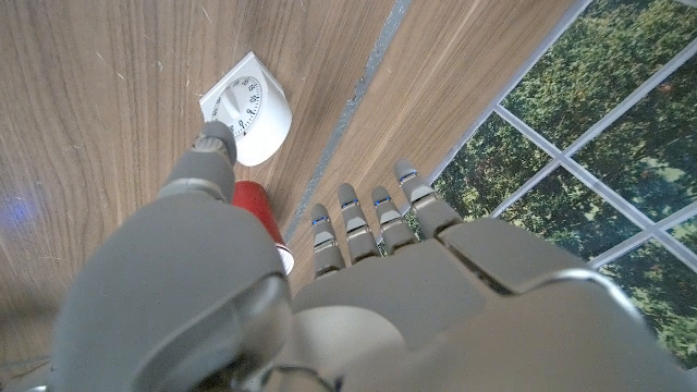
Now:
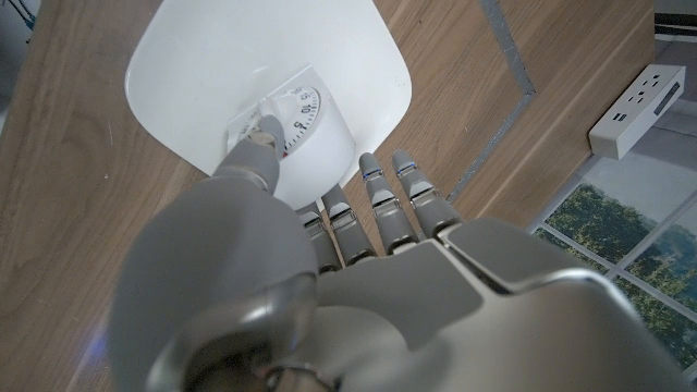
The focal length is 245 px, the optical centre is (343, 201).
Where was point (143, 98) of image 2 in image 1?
out of view
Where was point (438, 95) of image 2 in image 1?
out of view
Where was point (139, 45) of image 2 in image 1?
out of view
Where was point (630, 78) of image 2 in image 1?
out of view
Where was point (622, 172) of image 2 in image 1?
out of view
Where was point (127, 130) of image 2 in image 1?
out of view
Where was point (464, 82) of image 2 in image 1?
out of view
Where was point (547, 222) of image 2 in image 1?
out of view
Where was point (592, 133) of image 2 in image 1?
out of view
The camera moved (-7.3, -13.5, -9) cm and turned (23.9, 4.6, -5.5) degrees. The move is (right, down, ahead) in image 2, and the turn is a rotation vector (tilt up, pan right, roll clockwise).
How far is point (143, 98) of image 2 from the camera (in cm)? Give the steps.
Same point in image 1: out of view, so can't triangulate
Depth by eye ≈ 19.2 cm
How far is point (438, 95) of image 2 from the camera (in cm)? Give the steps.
Same point in image 1: out of view, so can't triangulate
Depth by eye ≈ 30.9 cm
